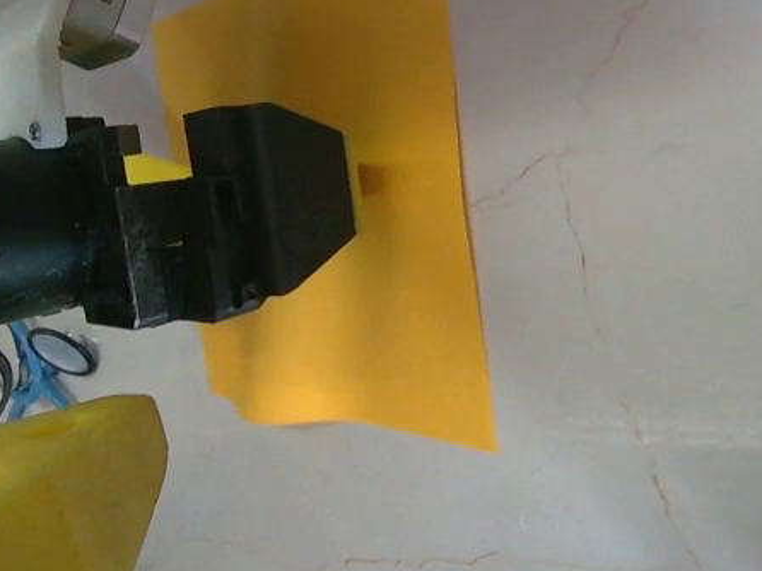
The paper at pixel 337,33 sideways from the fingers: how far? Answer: From here, 0.057 m left.
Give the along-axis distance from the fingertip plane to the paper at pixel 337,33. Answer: Around 0.196 m forward.
